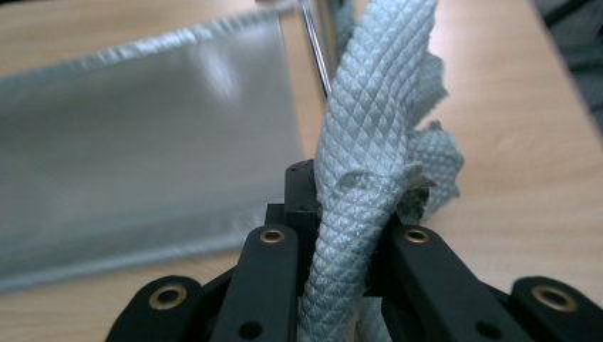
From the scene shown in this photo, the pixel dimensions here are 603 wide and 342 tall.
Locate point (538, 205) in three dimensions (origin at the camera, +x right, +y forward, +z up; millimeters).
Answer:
(123, 159, -18)

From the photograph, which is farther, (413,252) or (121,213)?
(121,213)

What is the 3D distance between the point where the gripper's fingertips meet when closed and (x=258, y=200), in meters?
0.090

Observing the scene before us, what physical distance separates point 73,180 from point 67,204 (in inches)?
0.94

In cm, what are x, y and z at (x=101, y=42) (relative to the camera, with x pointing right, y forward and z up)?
(-24.9, 38.4, 16.1)

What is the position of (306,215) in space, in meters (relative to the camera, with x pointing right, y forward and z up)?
(0.001, 0.079, -0.012)

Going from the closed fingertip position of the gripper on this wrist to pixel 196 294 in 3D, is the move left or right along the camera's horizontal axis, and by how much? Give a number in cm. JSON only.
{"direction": "left", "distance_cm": 2.8}

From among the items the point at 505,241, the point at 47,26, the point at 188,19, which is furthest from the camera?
the point at 47,26

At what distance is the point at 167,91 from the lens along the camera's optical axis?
288mm

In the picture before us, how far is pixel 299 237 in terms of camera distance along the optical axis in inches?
3.19

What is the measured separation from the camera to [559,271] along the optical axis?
140 millimetres

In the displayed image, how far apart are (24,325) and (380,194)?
21.6cm

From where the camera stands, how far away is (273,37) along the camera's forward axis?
1.023 ft

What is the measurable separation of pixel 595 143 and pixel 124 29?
1.578 ft

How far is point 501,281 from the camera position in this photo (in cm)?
14.2

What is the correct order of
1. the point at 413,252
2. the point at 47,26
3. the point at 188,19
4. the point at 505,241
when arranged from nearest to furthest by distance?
the point at 413,252 → the point at 505,241 → the point at 188,19 → the point at 47,26

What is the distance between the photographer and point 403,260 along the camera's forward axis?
66mm

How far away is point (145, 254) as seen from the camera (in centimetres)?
18.6

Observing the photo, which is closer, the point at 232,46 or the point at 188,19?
the point at 232,46

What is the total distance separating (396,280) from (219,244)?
12.9 cm

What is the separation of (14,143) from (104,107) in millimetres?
87

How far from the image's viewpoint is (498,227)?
0.157 metres

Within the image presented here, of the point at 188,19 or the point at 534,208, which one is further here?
the point at 188,19

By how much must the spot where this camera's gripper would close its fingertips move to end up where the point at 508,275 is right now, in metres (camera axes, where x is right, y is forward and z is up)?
(0.088, 0.030, -0.042)

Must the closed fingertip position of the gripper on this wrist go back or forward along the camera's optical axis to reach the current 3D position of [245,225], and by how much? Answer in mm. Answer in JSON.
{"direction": "forward", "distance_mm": 73}

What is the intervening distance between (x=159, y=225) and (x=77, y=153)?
12.7cm

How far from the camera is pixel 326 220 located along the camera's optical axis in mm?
78
